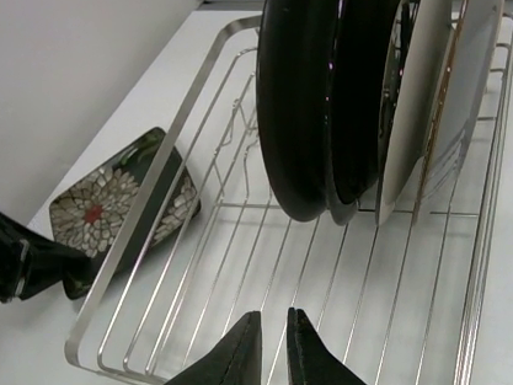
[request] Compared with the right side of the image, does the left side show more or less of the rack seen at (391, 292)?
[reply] less
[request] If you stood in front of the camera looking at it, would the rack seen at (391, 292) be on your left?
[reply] yes
